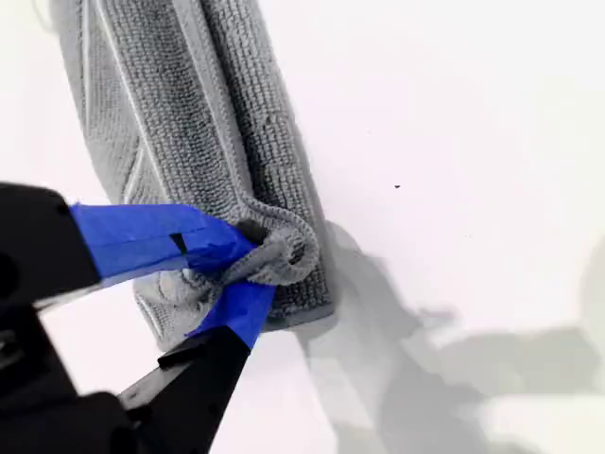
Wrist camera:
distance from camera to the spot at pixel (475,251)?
About 13.2 centimeters.
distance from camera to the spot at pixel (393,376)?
About 16.0 centimeters.
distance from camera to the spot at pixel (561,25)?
About 10.7 centimeters.
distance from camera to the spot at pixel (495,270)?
About 12.9 centimeters.
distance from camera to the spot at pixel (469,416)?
About 14.6 centimeters.
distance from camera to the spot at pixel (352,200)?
About 15.1 centimeters.
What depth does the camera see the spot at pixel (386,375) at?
Its depth is about 16.2 centimeters.
